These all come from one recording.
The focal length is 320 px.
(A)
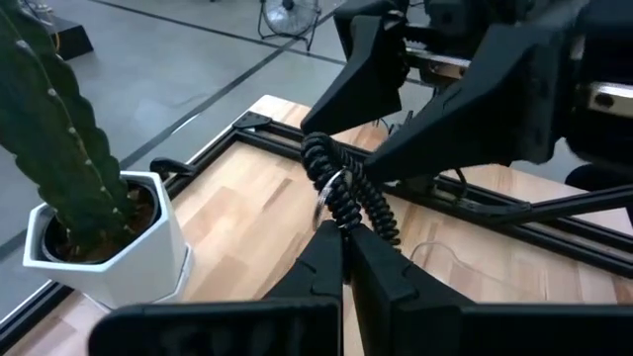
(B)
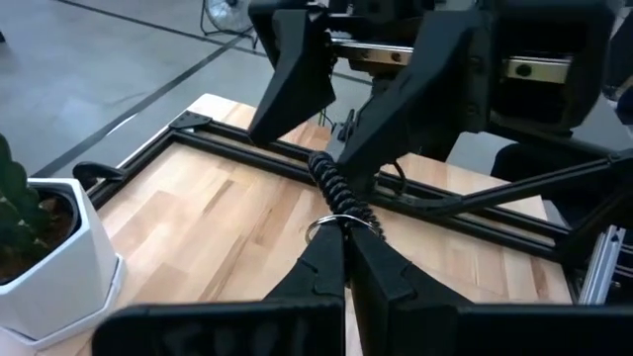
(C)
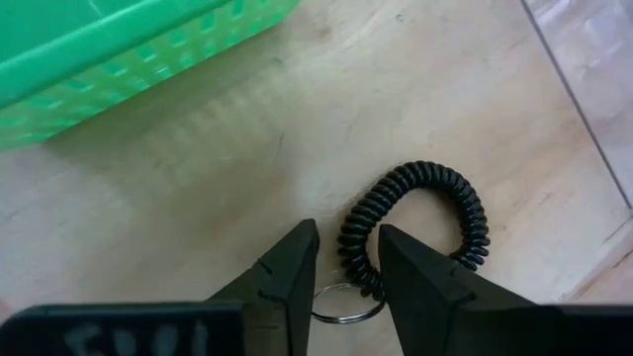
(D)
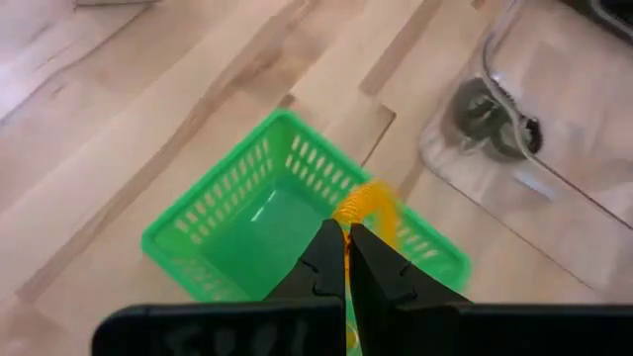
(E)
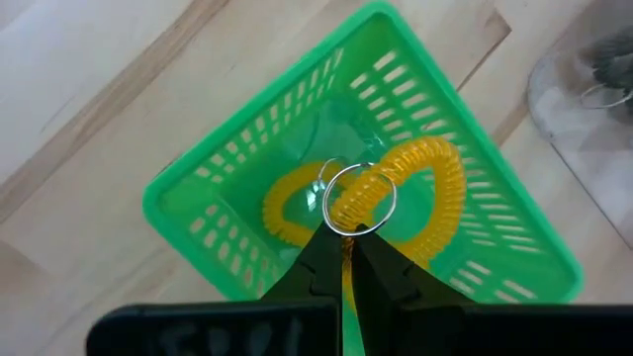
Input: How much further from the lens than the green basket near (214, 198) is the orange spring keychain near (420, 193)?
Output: approx. 0.03 m
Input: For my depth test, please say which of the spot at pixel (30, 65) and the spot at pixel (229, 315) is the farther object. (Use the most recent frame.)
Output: the spot at pixel (30, 65)
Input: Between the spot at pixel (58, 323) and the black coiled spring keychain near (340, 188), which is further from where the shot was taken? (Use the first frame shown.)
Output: the spot at pixel (58, 323)
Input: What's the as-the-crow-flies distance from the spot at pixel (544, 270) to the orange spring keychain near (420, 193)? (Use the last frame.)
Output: approx. 0.07 m
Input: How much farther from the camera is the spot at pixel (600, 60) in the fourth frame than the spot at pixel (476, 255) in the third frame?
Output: 0.25 m
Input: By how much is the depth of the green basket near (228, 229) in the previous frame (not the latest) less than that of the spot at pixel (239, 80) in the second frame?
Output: 2.29 m
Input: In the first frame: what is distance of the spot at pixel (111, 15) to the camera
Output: approx. 3.36 m
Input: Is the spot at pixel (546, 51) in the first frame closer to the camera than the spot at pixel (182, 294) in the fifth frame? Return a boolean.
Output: true
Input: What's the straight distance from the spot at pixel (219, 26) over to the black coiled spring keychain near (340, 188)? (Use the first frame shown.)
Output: approx. 3.74 m
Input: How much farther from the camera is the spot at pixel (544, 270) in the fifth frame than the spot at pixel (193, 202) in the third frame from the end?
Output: 0.05 m
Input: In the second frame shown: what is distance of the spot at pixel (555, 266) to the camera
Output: approx. 0.52 m
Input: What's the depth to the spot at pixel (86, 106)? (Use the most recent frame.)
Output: approx. 0.15 m
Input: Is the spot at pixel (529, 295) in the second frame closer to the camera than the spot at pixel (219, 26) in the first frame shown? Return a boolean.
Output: true
